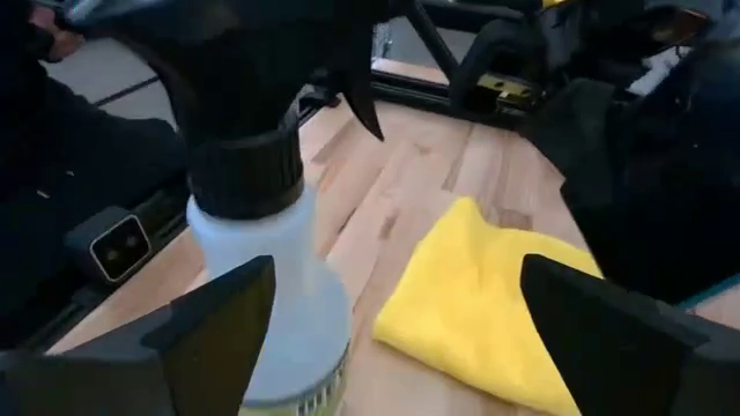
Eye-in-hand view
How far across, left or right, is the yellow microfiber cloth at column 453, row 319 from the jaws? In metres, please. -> Right 0.055 metres.
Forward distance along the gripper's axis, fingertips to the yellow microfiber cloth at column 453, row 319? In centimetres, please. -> 14.8 centimetres.
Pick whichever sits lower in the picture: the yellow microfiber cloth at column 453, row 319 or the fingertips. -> The yellow microfiber cloth at column 453, row 319.
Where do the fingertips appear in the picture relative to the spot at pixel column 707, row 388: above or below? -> Above.
